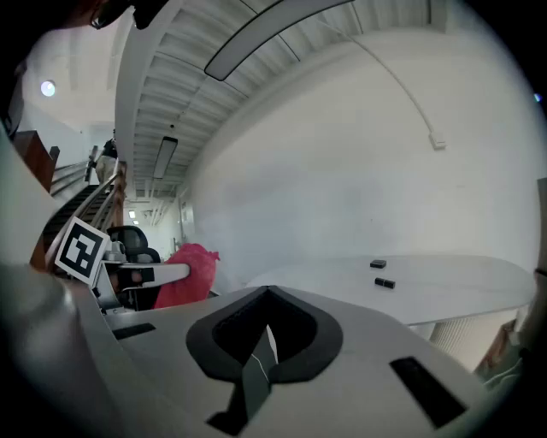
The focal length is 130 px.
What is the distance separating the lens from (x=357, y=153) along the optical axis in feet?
1.97

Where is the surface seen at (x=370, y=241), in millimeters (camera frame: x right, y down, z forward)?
(544, 115, 612)

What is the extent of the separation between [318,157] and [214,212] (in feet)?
4.62

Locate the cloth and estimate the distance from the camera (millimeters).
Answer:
[201, 267], 200 millimeters

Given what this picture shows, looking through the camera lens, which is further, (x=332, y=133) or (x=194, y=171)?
(x=194, y=171)

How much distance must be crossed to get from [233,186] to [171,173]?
6.796ft

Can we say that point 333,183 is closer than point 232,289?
Yes

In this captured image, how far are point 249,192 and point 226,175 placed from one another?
44.1 cm

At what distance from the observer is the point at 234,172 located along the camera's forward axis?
1.28 meters

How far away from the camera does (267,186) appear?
3.337 feet

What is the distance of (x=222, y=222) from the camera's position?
149.8cm

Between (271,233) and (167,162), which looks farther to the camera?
(167,162)

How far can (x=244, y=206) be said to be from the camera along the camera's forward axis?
1219 mm

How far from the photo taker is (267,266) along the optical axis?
109.4cm

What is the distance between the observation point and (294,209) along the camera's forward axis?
891mm

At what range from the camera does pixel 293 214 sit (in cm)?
89.9

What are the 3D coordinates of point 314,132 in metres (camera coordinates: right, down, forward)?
(0.276, -0.589, 0.735)

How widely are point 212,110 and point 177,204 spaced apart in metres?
2.61

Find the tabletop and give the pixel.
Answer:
(461, 281)
